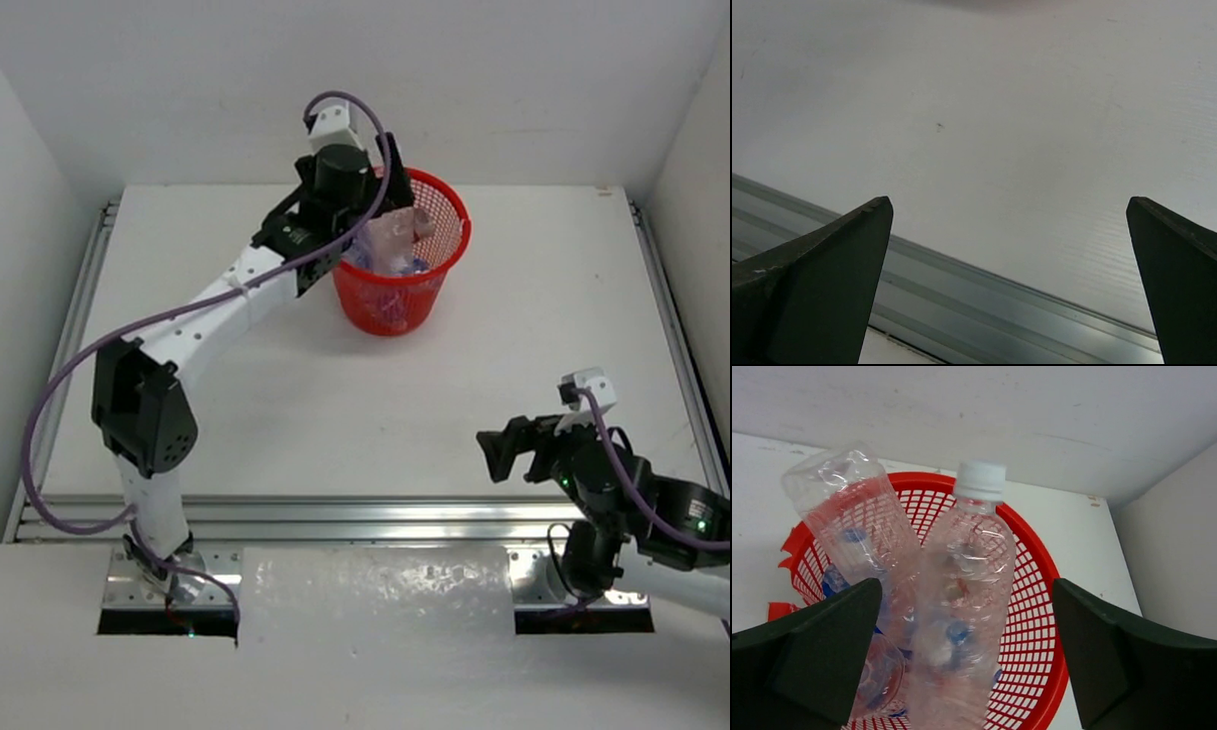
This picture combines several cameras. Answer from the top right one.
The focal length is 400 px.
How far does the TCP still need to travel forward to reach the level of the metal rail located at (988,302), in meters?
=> 0.044 m.
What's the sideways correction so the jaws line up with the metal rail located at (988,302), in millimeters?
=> Left: 11 mm.
